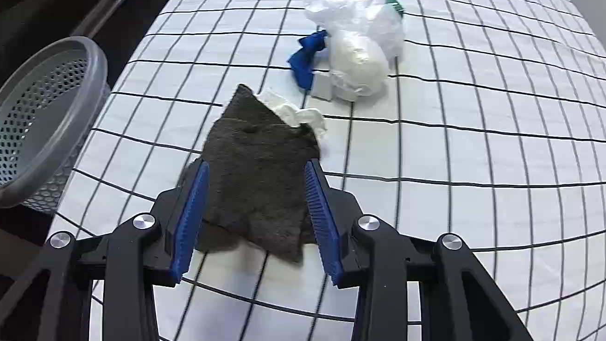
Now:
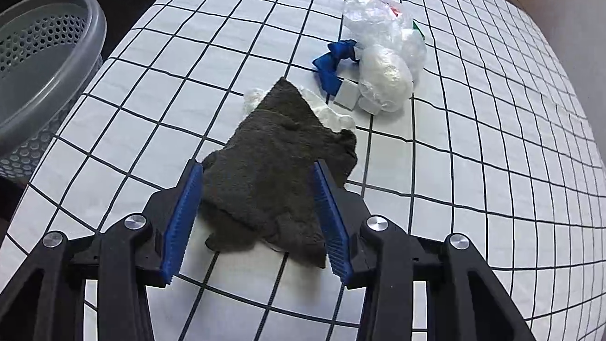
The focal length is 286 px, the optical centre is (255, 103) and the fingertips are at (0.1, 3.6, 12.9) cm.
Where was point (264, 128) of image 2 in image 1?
[224, 136]
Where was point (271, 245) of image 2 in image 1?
[252, 244]
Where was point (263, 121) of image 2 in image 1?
[224, 129]
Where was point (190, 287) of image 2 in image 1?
[184, 285]
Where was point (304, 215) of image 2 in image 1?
[274, 213]
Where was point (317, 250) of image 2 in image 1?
[287, 246]
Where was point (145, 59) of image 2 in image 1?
[140, 88]
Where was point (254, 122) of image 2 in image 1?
[215, 131]
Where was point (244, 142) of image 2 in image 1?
[208, 152]
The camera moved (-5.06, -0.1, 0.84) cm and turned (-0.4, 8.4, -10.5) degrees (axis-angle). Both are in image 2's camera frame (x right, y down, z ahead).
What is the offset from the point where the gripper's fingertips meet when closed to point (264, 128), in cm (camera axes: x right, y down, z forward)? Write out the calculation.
Same point in image 1: (224, 136)
Lens distortion: small
Without the rotation = (224, 136) rotated by (0.4, -8.4, 10.5) degrees = (175, 125)
Shift in x = 175 − 264 = -89 px
Pixels from centre = 175 − 255 = -80 px
Depth = (focal length × move right − pixels from centre × move ahead) ÷ shift = (286 × (-5.06) − (-80) × 0.84) ÷ (-89) = (-1447.16 − (-67.2)) ÷ (-89) = -1379.96 ÷ (-89) = 15.5 cm
Right of the camera = (x − centre x) × depth ÷ focal length = (264 − 255) × 15.5 ÷ 286 = 0.5 cm
Down from the camera = (y − centre y) × depth ÷ focal length = (128 − 103) × 15.5 ÷ 286 = 1.4 cm
From the fingertips = (right, down, depth) − fingertips = (0.5, 1.4, 15.5) − (0.1, 3.6, 12.9) = (0.4, -2.2, 2.6) cm
If I closed now, would that point be between the fingertips? no
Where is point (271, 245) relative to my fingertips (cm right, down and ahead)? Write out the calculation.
Same point in image 1: (252, 244)
Lens distortion: large, but it mostly cancels out here
Without the rotation = (252, 244) rotated by (0.4, -8.4, 10.5) degrees = (184, 237)
Shift in x = 184 − 271 = -87 px
Pixels from centre = 184 − 255 = -71 px
Depth = (focal length × move right − pixels from centre × move ahead) ÷ shift = (286 × (-5.06) − (-71) × 0.84) ÷ (-87) = (-1447.16 − (-59.64)) ÷ (-87) = -1387.52 ÷ (-87) = 15.9 cm
Right of the camera ≈ 1.0 cm
Down from the camera ≈ 8.6 cm
From the fingertips = (right, down, depth) − fingertips = (1.0, 8.6, 15.9) − (0.1, 3.6, 12.9) = (0.9, 5.0, 3.0) cm
If I closed now, would that point be between the fingertips? no
